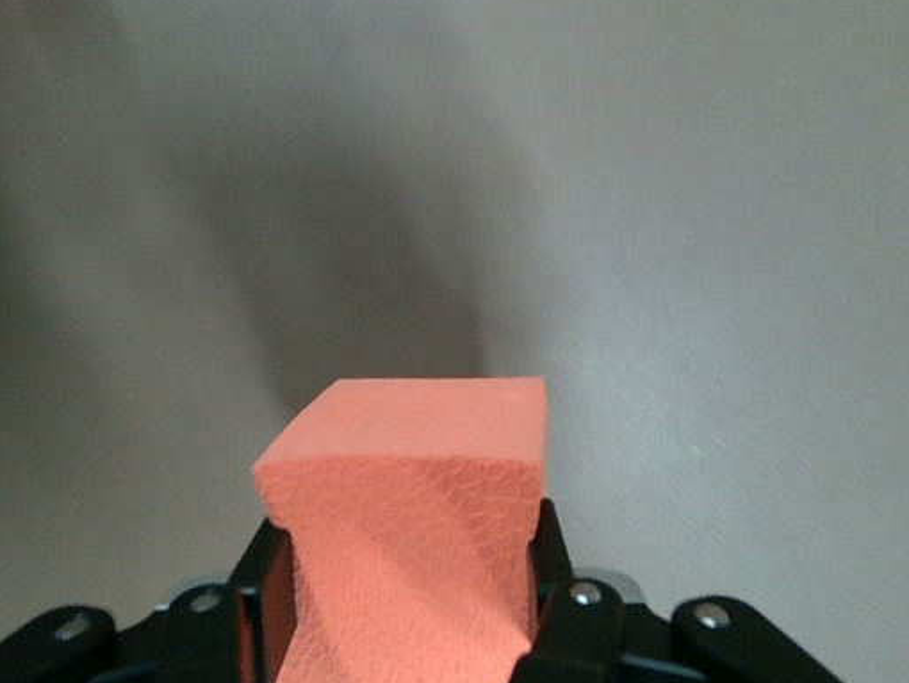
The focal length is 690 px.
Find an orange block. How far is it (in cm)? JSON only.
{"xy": [405, 484], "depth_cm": 13.5}
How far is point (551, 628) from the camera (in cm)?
10.4
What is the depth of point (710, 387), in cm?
24.8
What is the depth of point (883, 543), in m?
0.248
